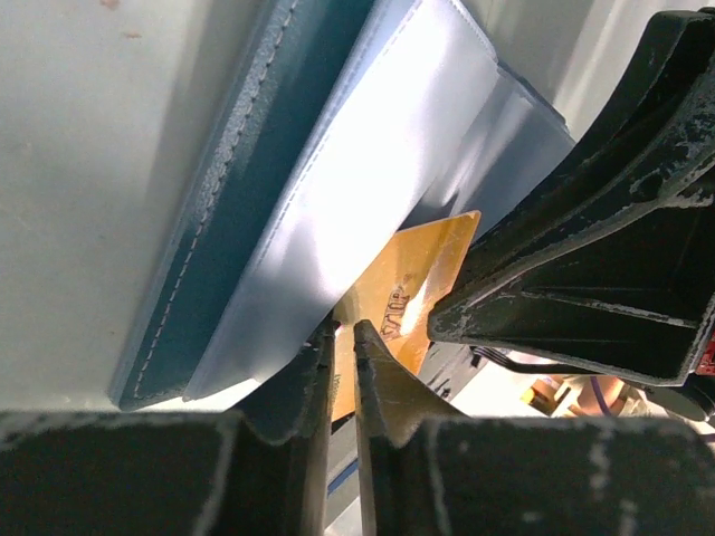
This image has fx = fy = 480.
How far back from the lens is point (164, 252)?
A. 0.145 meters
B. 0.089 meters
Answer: B. 0.089 meters
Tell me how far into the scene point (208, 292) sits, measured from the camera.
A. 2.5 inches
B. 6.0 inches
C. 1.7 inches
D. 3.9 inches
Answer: D. 3.9 inches
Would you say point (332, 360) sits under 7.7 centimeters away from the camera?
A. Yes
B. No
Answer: B. No
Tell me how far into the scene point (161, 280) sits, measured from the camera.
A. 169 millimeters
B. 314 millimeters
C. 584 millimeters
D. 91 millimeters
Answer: D. 91 millimeters
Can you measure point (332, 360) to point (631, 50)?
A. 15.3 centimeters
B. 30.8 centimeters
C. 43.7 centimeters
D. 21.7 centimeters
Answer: D. 21.7 centimeters
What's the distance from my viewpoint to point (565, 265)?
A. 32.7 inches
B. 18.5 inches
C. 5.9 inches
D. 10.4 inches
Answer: C. 5.9 inches
